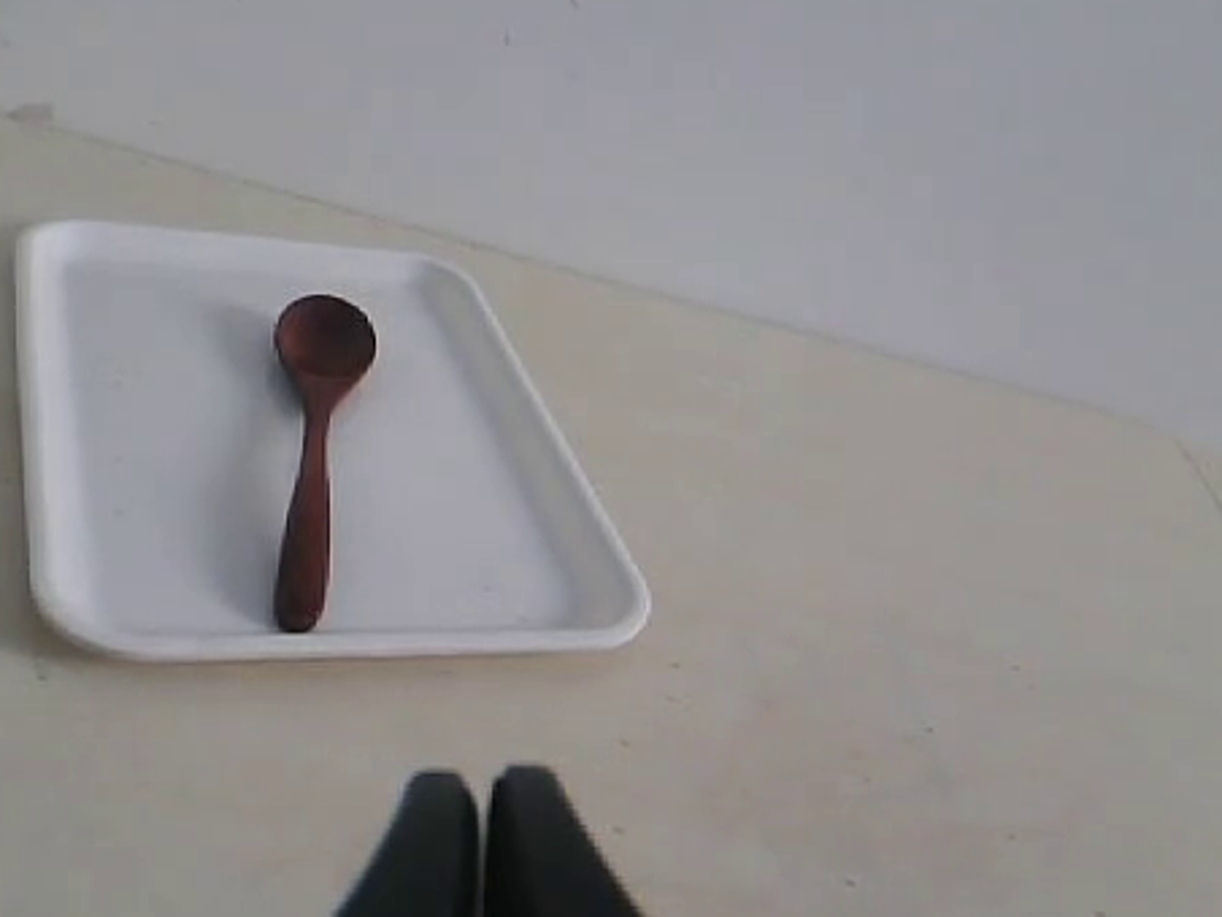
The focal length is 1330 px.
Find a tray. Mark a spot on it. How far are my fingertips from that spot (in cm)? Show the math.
Where the fingertips would meet: pixel (488, 862), depth ≈ 12.0 cm
Tray: pixel (474, 536), depth ≈ 47.0 cm
Forward = object depth - fingertip depth = 47.0 - 12.0 = 35.0 cm
Right of the fingertips ≈ -0.7 cm
Down from the fingertips ≈ -2.2 cm
Total distance = √(forward² + right² + down²) = √(35.0² + (-0.7)² + (-2.2)²) = 35.1 cm
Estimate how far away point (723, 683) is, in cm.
44.3
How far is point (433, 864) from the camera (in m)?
0.096
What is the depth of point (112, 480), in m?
0.442
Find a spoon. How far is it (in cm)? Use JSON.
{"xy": [323, 336], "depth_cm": 52.6}
